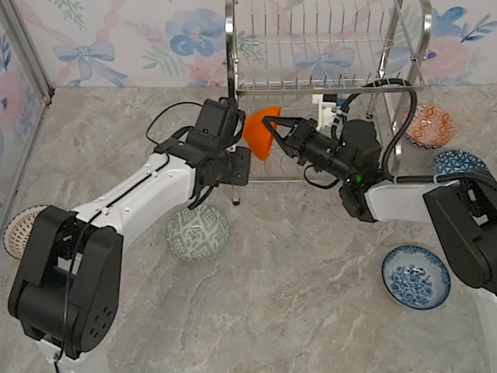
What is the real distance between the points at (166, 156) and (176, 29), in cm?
55.3
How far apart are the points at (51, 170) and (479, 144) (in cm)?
94.2
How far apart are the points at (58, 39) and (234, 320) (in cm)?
73.6
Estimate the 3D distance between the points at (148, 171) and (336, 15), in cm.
69.1
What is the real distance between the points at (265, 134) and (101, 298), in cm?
50.5
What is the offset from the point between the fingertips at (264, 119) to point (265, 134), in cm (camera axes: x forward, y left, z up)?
-1.2, -0.1, -2.9
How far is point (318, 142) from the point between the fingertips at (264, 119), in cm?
12.0
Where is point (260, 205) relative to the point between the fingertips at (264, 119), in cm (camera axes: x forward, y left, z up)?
7.7, 0.7, -17.2
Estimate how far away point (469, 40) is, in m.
1.153
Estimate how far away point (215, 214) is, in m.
0.959
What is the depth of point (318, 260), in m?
0.949
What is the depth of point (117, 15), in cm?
110.0
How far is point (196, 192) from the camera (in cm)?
67.8
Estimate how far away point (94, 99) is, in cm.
121.1
